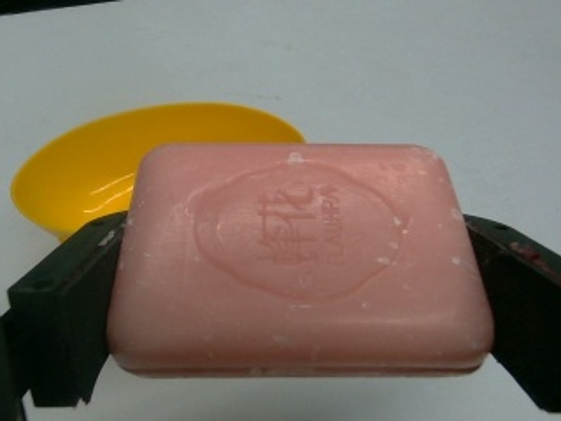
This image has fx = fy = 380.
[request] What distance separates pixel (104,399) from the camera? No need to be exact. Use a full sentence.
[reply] The distance from the camera to pixel (104,399) is 15 cm.
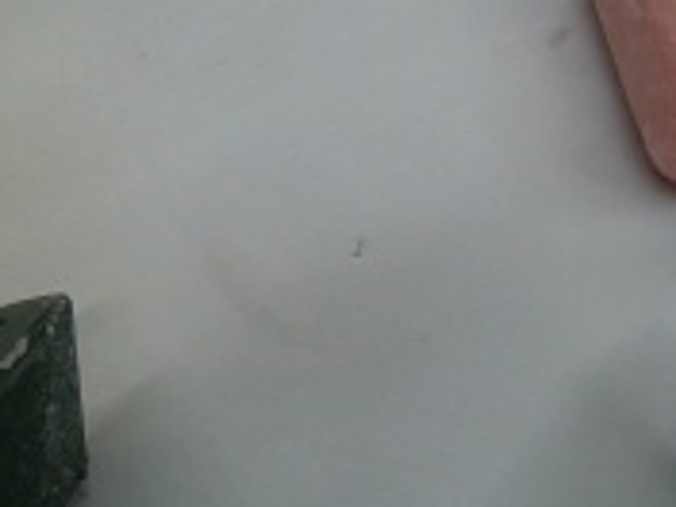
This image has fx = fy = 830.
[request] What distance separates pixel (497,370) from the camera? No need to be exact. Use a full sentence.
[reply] The distance from the camera to pixel (497,370) is 11 cm.
